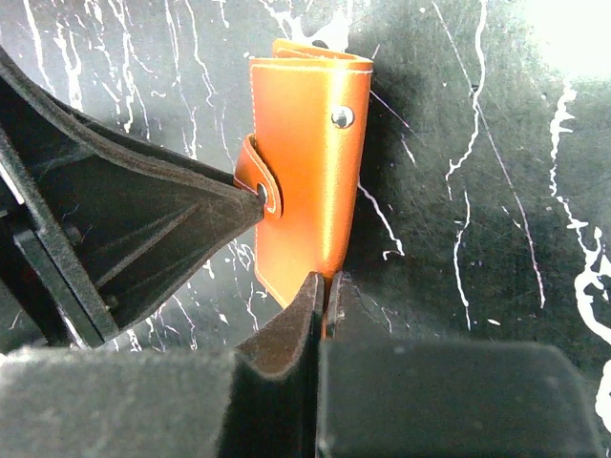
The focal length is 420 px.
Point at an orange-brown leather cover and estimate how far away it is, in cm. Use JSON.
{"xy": [301, 153], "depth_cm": 14.2}
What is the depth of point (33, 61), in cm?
30.8
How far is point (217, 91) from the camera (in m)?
0.20
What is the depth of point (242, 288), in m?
0.24
